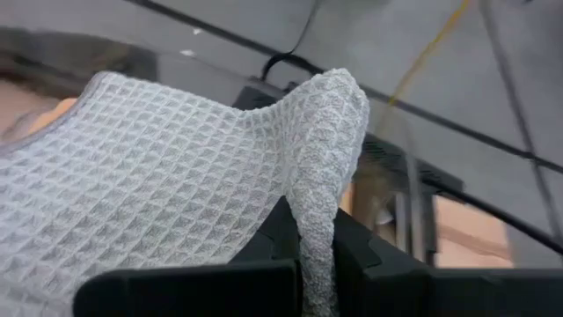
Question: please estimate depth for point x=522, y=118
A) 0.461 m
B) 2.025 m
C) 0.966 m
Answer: B

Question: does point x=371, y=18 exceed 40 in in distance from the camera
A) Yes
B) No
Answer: A

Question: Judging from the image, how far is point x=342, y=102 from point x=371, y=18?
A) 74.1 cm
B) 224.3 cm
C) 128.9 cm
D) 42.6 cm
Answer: B

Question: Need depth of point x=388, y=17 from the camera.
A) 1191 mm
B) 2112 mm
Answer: B

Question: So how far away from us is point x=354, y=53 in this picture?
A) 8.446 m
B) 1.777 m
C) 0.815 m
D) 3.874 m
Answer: B

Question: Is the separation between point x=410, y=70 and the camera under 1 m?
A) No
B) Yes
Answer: A

